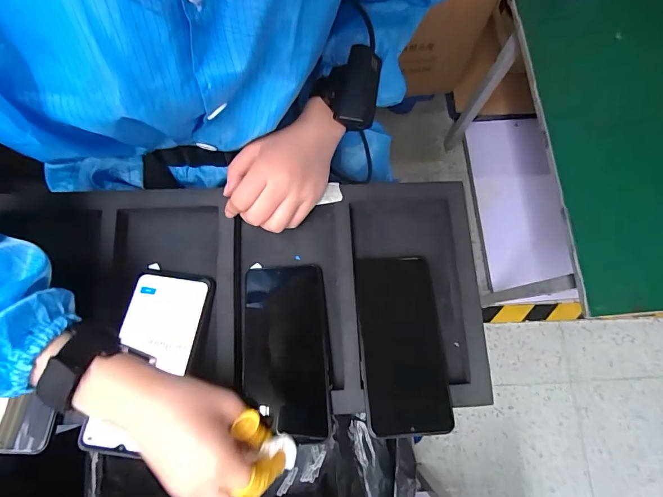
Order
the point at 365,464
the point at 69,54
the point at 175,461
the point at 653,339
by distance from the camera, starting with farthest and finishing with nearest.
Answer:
the point at 653,339, the point at 365,464, the point at 175,461, the point at 69,54

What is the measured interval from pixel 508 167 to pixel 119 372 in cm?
105.6

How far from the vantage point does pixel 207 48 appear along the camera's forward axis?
0.257 meters

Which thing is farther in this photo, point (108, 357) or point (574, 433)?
point (574, 433)

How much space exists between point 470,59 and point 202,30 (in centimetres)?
99.7

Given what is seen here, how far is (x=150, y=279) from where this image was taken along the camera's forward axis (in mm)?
383

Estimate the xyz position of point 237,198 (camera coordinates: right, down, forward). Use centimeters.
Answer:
(-8.5, -4.5, 35.1)

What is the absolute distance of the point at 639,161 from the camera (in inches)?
30.20

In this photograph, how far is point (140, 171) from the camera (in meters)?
0.444

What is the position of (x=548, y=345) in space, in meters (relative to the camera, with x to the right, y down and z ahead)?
(0.596, 0.266, 1.059)

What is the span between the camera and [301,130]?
14.73 inches

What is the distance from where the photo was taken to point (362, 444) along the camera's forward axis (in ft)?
1.404

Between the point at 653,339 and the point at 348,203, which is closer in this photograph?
the point at 348,203

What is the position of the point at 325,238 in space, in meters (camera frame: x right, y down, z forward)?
(-0.007, -0.010, 0.409)

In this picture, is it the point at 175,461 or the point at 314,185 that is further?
the point at 314,185

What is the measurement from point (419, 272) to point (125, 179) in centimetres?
34.6

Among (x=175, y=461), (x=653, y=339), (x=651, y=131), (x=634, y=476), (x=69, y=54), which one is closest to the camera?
(x=69, y=54)

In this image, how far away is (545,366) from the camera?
104.5cm

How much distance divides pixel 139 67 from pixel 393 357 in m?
0.306

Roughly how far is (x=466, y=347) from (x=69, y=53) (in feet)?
1.253

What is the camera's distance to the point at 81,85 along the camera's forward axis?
23.7cm

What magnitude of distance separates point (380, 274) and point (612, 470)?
99.3cm

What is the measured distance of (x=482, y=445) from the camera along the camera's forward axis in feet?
3.280
